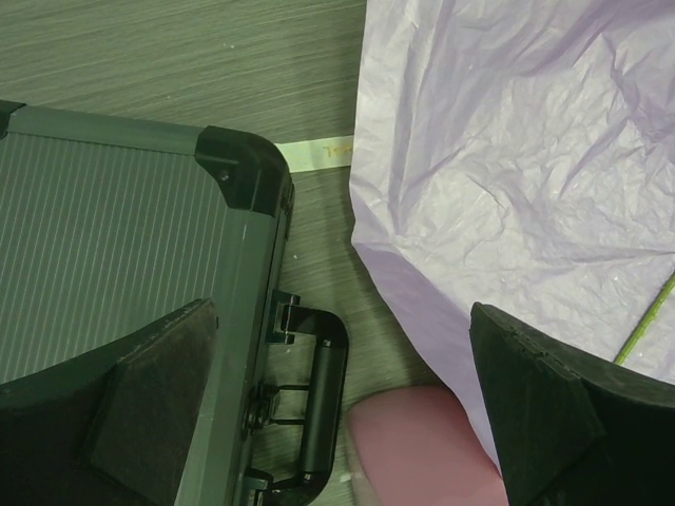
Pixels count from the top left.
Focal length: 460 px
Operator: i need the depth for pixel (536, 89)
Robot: Approx. 35.0 centimetres
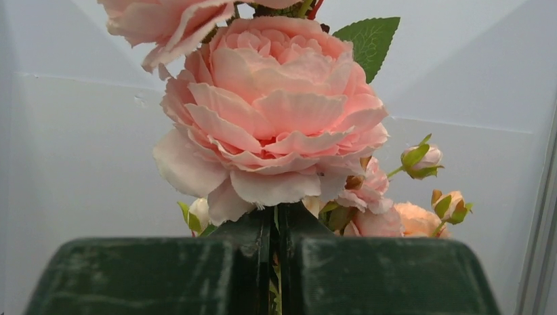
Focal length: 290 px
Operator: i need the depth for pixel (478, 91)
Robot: Approx. 55.5 centimetres
